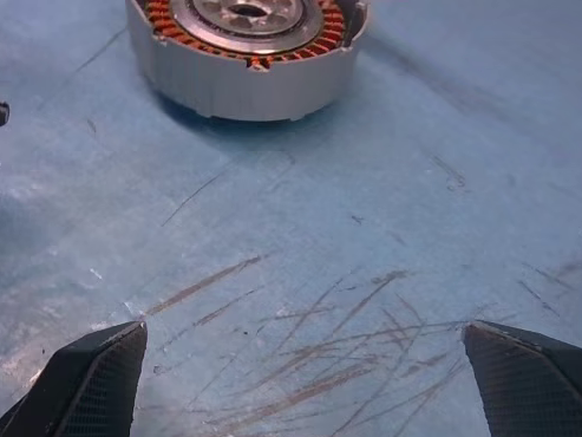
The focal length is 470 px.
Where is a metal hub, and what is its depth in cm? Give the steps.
Location: (246, 26)
Opposite edges: (183, 27), (321, 27)
Size in pixels = 321 − 183 = 138 px
True size ≈ 5.4 cm
Depth = focal length × true size / size in pixels = 470 × 5.4 / 138 = 18.4 cm
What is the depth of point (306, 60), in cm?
16.2
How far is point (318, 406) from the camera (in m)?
0.132
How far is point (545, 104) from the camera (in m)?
0.221
